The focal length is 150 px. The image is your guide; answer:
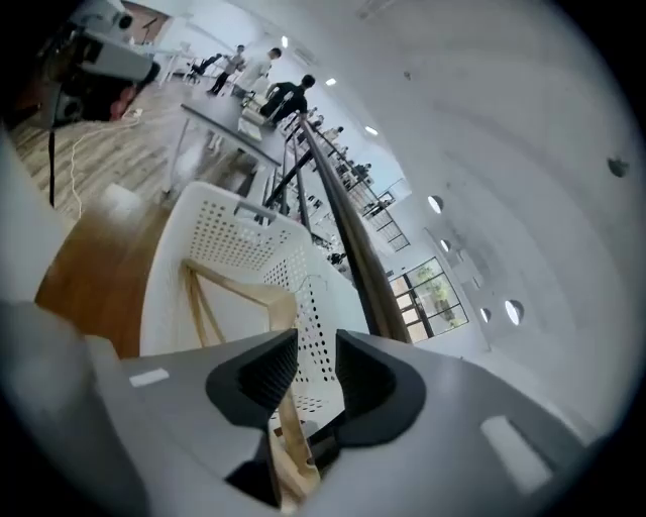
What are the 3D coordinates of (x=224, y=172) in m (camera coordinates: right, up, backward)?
(-1.232, 1.087, -1.655)

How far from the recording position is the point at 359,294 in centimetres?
37.2

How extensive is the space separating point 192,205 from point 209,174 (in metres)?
1.880

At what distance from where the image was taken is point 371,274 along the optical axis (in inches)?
14.41

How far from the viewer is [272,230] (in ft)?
1.079

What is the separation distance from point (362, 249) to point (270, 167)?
38.90 inches

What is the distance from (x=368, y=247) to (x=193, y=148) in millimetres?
2409

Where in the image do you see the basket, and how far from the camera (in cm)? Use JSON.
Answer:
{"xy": [227, 237], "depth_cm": 30.3}

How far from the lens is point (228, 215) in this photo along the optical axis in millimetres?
261

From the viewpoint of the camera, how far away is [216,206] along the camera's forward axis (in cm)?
23.7

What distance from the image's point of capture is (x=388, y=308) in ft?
1.029

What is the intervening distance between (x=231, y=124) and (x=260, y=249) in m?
1.079

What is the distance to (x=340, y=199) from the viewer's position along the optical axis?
549 mm

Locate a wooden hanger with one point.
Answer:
(237, 290)

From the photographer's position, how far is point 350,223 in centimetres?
47.2

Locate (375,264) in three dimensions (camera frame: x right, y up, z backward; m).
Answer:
(0.149, -0.023, -0.383)
